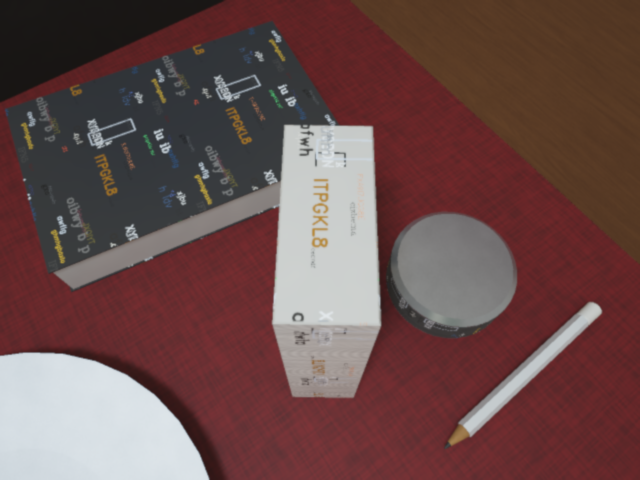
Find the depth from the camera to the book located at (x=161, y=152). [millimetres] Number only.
372
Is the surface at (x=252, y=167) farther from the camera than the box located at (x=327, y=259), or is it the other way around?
surface at (x=252, y=167)
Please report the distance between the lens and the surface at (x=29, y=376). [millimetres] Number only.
314
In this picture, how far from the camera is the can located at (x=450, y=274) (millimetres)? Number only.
328
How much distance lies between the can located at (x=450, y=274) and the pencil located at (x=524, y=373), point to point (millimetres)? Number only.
80
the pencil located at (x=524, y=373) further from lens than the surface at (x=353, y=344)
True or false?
True.
